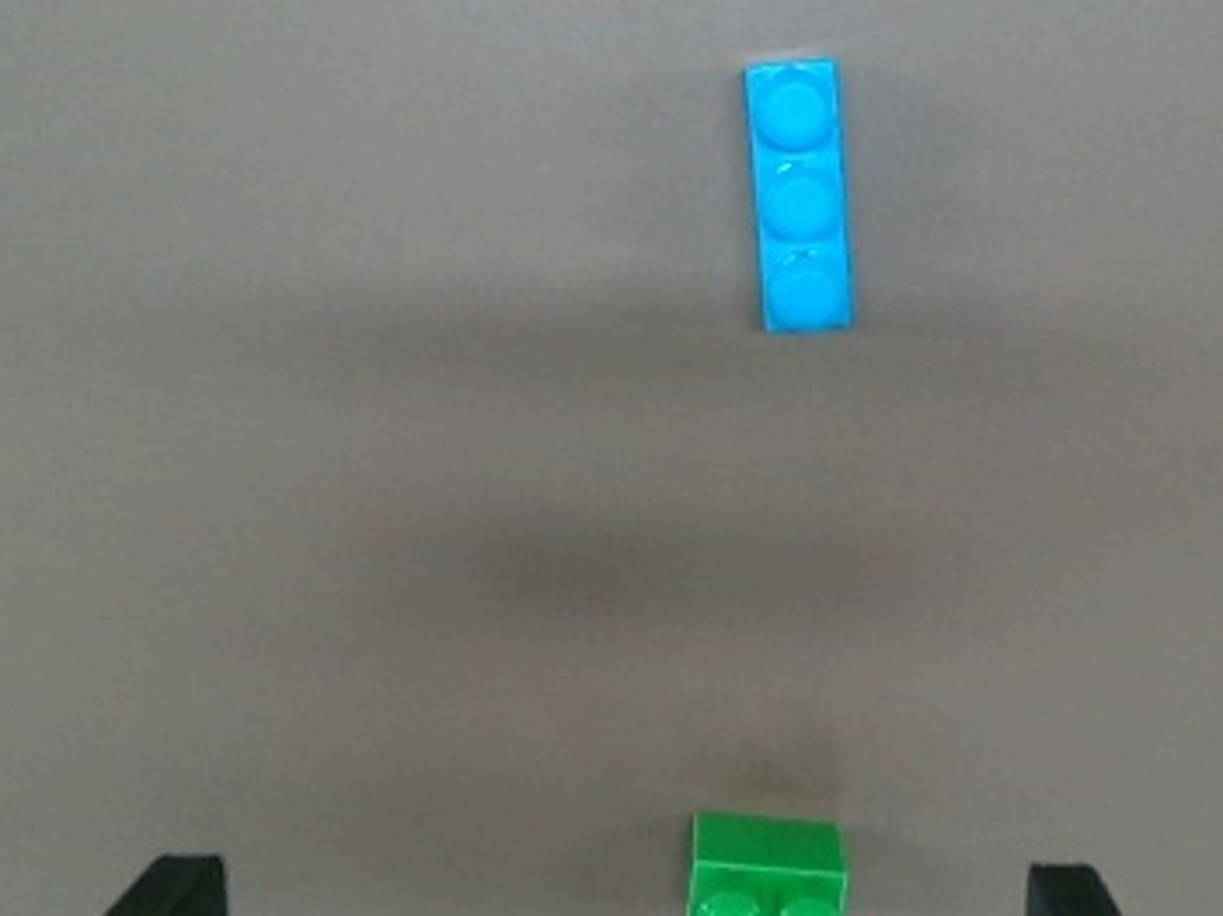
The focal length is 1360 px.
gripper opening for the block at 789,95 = 1.2 in
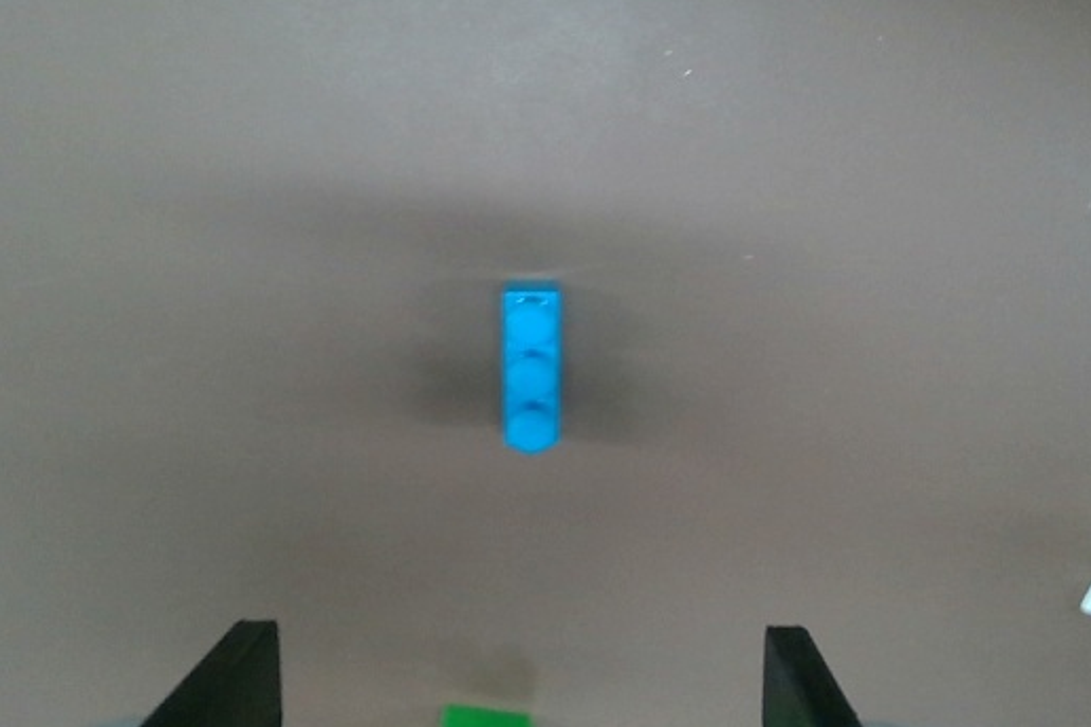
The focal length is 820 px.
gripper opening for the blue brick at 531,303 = 1.2 in
